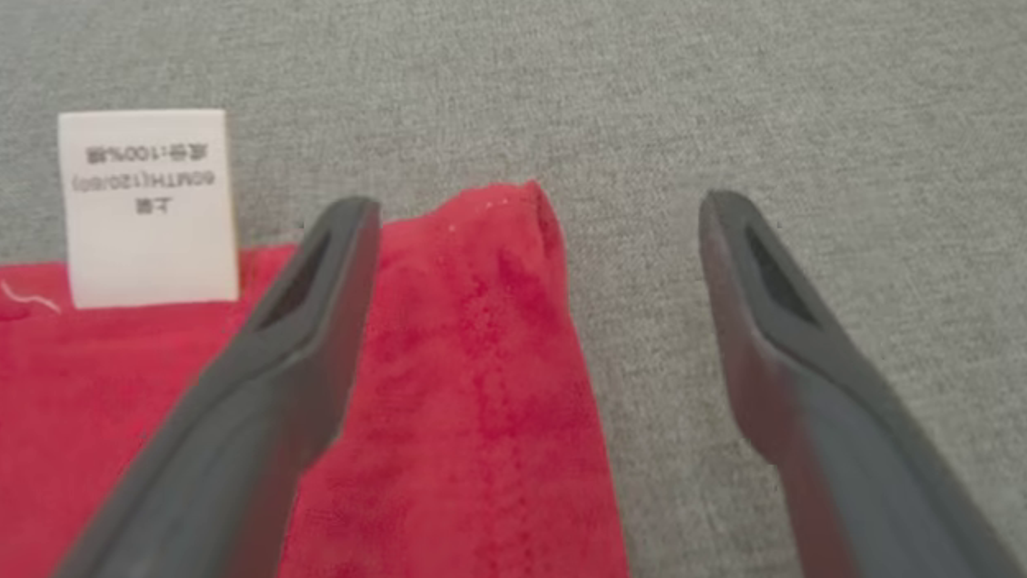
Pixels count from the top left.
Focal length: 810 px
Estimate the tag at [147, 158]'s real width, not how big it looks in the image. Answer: Roughly 2.6 cm.
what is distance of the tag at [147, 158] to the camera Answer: 13.2 cm or so.
